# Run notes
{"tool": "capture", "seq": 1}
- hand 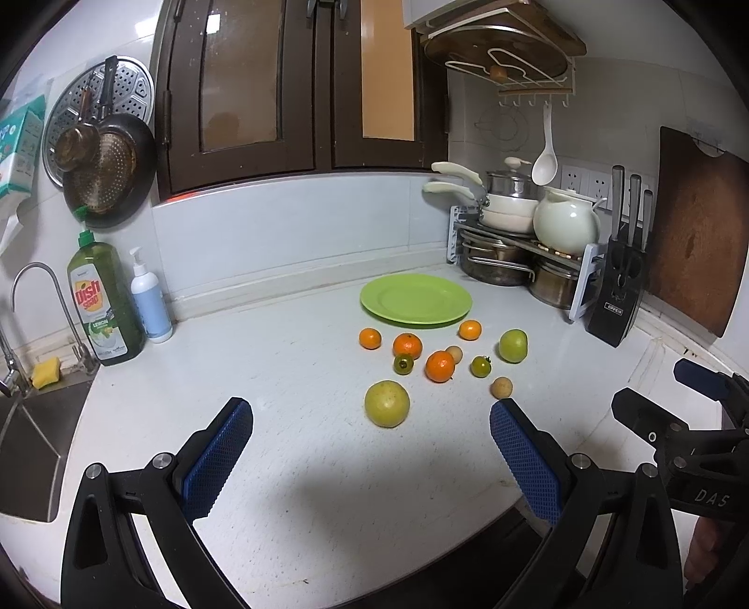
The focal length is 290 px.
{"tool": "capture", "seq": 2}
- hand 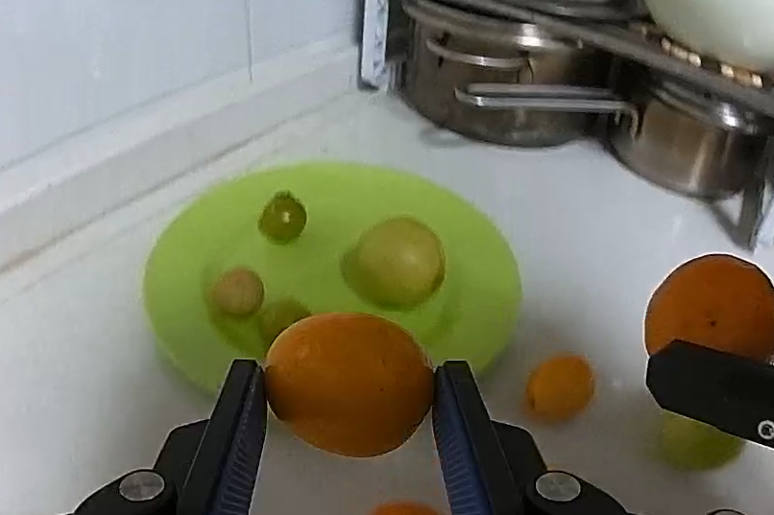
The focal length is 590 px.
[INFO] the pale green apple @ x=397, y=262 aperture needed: 5.5 centimeters
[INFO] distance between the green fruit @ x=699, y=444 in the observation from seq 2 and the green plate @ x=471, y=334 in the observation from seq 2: 13.7 centimeters
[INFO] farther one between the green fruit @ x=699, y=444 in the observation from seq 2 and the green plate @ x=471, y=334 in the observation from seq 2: the green plate
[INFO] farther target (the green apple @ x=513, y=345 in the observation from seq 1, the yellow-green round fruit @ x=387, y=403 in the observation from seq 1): the green apple
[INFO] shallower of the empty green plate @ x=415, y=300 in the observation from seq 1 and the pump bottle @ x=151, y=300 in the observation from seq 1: the pump bottle
